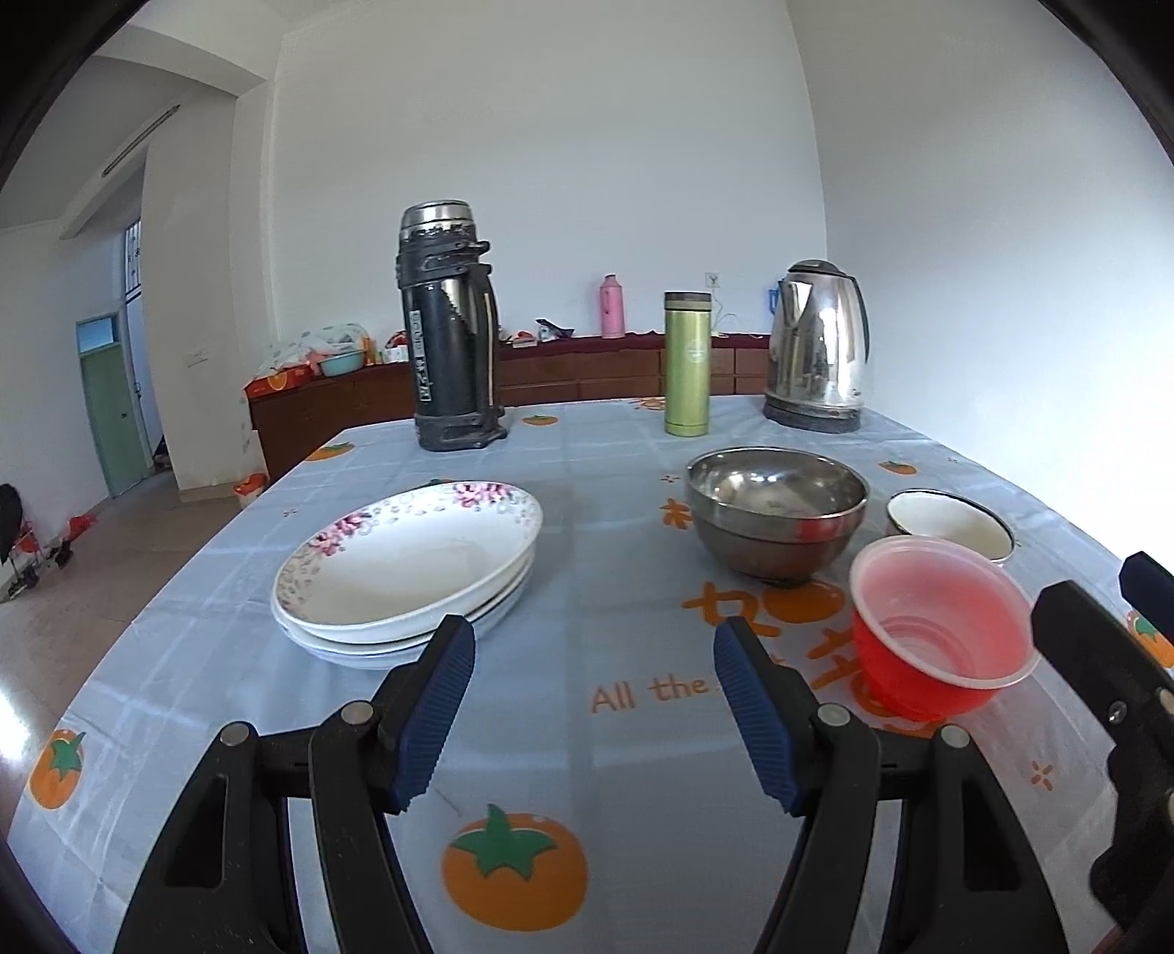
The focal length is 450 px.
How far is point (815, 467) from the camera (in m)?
0.31
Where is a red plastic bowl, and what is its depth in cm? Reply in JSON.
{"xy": [943, 635], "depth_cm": 19.6}
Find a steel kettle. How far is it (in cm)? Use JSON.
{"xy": [817, 346], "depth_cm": 55.3}
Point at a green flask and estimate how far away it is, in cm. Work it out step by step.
Pixel: (688, 364)
Endpoints: (662, 363), (710, 364)
Apparent size = sqrt((710 - 662)^2 + (364 - 363)^2) = 48 px
True size ≈ 6.1 cm
Distance from the camera = focal length * true size / apparent size = 450 * 6.1 / 48 = 57.2 cm
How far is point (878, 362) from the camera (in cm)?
200.5
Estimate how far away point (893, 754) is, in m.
0.06
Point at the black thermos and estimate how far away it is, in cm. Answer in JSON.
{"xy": [450, 331], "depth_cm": 50.8}
